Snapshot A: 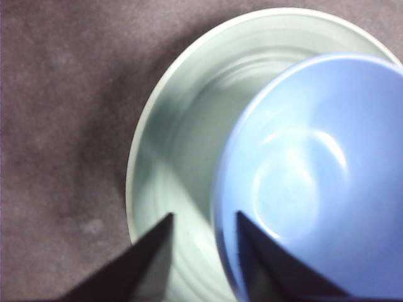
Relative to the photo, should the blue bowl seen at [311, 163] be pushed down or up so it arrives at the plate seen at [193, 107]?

up

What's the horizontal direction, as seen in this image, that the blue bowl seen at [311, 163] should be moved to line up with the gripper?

left

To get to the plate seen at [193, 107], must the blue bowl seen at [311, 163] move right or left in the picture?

left

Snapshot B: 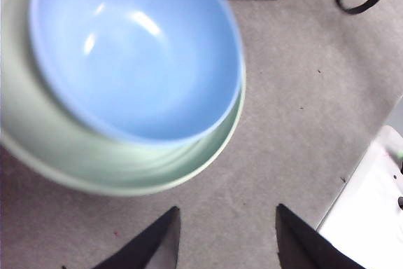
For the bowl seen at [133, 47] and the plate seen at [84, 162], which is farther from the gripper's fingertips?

bowl

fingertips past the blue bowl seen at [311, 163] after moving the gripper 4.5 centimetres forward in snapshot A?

no

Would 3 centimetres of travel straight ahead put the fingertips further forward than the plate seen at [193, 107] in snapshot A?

no

